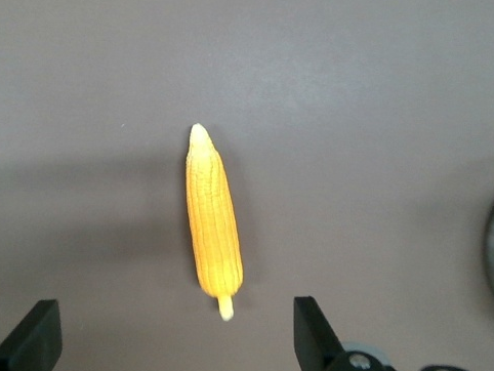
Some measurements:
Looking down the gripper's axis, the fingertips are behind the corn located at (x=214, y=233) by 0.238 m.
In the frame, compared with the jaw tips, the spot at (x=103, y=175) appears higher.
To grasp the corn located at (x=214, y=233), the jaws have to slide right.
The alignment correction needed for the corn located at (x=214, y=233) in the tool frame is 0.023 m to the right and 0.044 m down.
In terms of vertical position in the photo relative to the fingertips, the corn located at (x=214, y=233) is further up.
